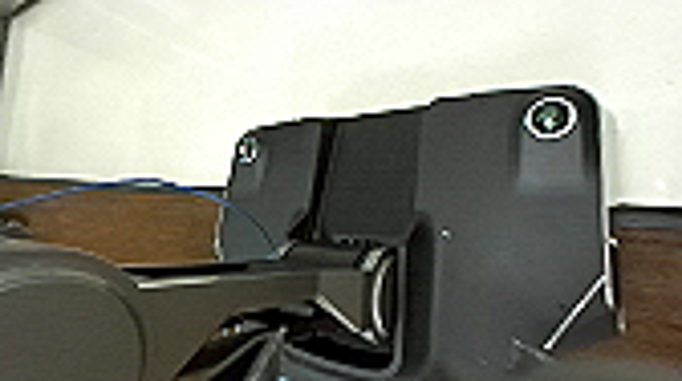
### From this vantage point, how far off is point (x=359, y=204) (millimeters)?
Its depth is about 630 millimeters.

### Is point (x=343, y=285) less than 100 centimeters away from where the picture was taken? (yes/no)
Yes.

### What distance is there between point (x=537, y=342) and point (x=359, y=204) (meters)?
Roughly 0.324 meters.

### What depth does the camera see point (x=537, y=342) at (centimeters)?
Somewhere near 41.3 centimeters.

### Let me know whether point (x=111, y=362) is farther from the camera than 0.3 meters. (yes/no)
No.

